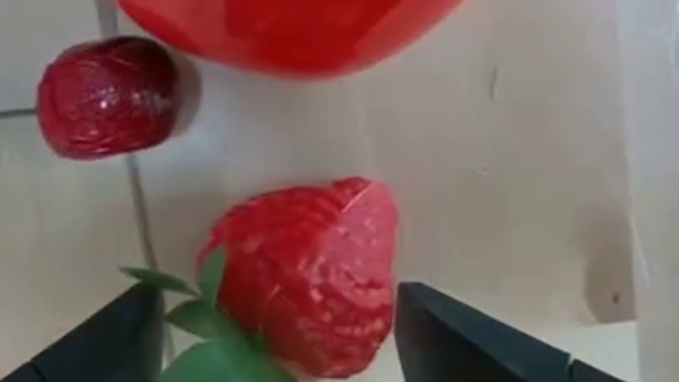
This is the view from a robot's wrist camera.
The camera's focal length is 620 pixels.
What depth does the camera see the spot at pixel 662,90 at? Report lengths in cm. 11.8 centimetres.
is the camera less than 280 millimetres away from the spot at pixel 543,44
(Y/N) Y.
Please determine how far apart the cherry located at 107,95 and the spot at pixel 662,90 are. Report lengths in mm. 95 millimetres.
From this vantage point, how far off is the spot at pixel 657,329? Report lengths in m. 0.125 metres.
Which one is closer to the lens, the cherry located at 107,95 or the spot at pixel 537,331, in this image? The cherry located at 107,95.
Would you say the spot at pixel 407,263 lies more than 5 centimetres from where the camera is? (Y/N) Y.
